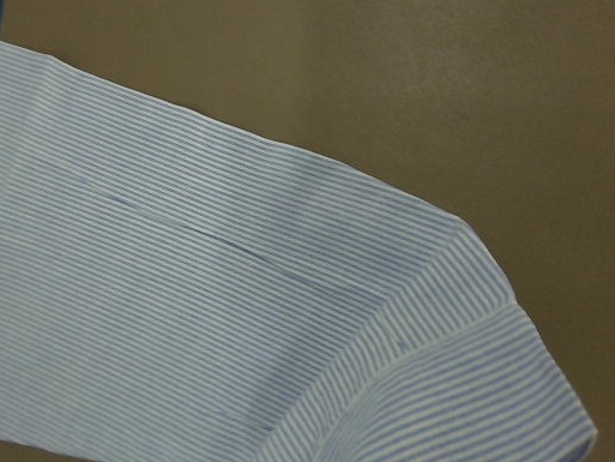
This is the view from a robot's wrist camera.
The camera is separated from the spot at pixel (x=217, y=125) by 24.5 cm.
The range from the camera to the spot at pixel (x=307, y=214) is 23.5 cm.
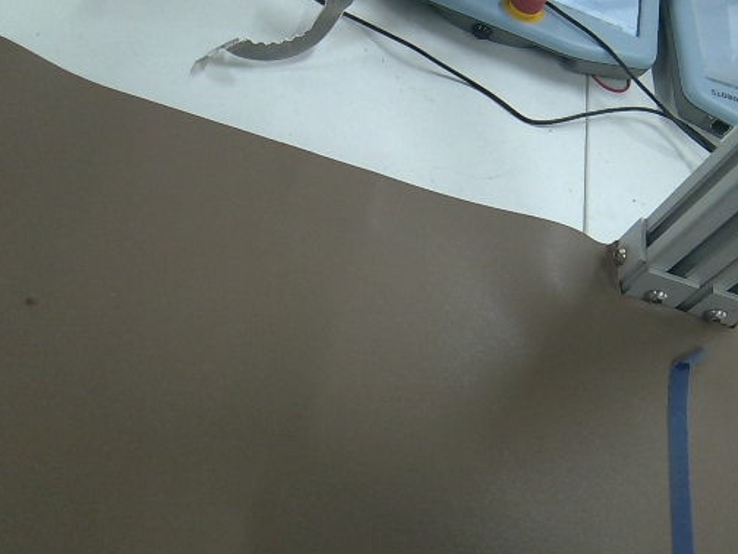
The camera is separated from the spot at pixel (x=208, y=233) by 30.0 cm.
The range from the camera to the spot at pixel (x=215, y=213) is 30.6 cm.
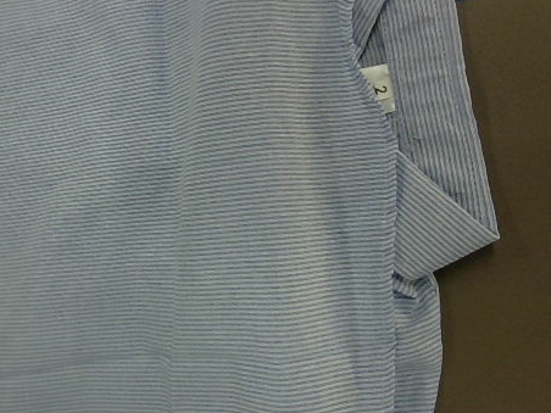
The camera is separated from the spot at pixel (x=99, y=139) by 33.5 cm.
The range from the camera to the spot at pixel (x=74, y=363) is 33.6 cm.
